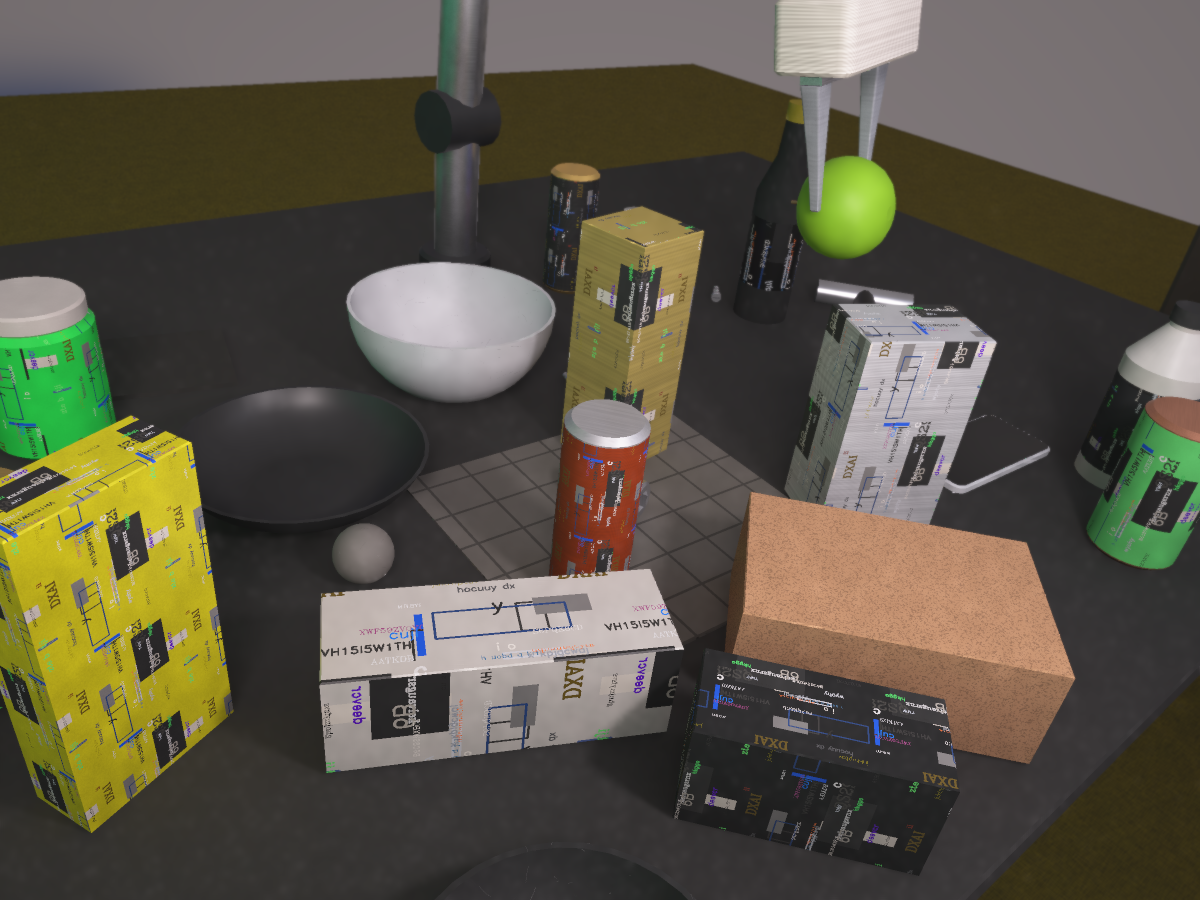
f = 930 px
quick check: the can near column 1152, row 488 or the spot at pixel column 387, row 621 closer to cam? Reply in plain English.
Of the can near column 1152, row 488 and the spot at pixel column 387, row 621, nearest the camera position is the spot at pixel column 387, row 621.

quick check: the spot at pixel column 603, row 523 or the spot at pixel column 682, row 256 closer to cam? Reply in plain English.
Of the spot at pixel column 603, row 523 and the spot at pixel column 682, row 256, nearest the camera position is the spot at pixel column 603, row 523.

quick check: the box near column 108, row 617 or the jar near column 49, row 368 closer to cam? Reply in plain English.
Of the box near column 108, row 617 and the jar near column 49, row 368, nearest the camera position is the box.

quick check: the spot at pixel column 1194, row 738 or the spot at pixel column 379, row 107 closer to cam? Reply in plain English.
Of the spot at pixel column 1194, row 738 and the spot at pixel column 379, row 107, nearest the camera position is the spot at pixel column 1194, row 738.

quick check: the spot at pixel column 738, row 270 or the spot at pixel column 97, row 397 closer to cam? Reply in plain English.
Of the spot at pixel column 738, row 270 and the spot at pixel column 97, row 397, nearest the camera position is the spot at pixel column 97, row 397.

